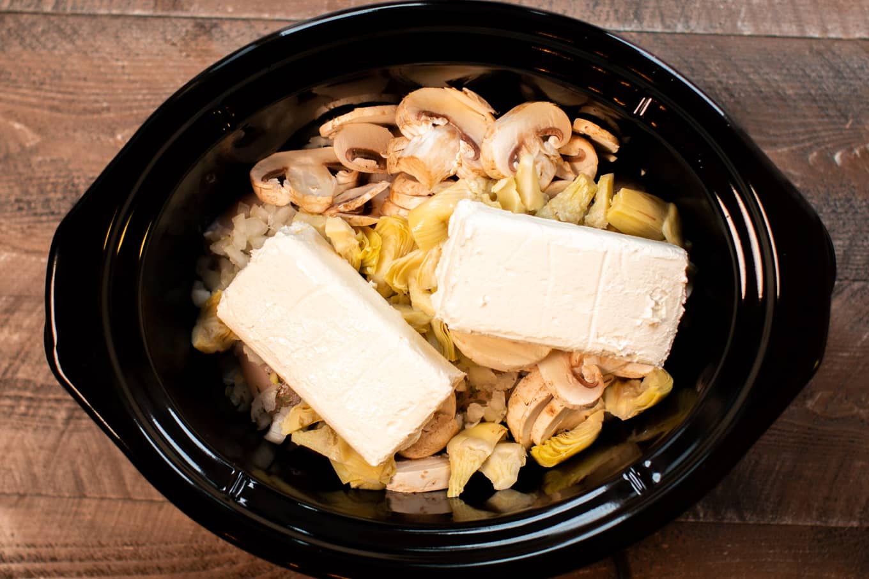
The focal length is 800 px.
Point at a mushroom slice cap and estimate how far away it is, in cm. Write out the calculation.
Pixel: (446, 113)
Edge pixels: (398, 106), (492, 122)
Apparent size = sqrt((492 - 398)**2 + (122 - 106)**2) = 95 px
Actual size ~ 4.5 cm
Depth = focal length * actual size / apparent size = 800 * 4.5 / 95 = 37.9 cm
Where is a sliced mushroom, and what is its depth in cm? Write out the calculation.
Pixel: (498, 351)
Edge pixels: (453, 342), (545, 357)
Apparent size = sqrt((545 - 453)**2 + (357 - 342)**2) = 93 px
Actual size ~ 4.2 cm
Depth = focal length * actual size / apparent size = 800 * 4.2 / 93 = 36.1 cm
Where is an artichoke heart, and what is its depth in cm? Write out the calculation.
Pixel: (346, 459)
Edge pixels: (296, 431), (386, 484)
Apparent size = sqrt((386 - 296)**2 + (484 - 431)**2) = 104 px
Actual size ~ 4.9 cm
Depth = focal length * actual size / apparent size = 800 * 4.9 / 104 = 37.7 cm
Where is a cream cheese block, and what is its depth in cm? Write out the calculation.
Pixel: (560, 285)
Edge pixels: (439, 262), (682, 309)
Apparent size = sqrt((682 - 439)**2 + (309 - 262)**2) = 248 px
Actual size ~ 10.7 cm
Depth = focal length * actual size / apparent size = 800 * 10.7 / 248 = 34.5 cm
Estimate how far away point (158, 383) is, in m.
0.360
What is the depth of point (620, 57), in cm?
34.0
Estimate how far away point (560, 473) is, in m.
0.377
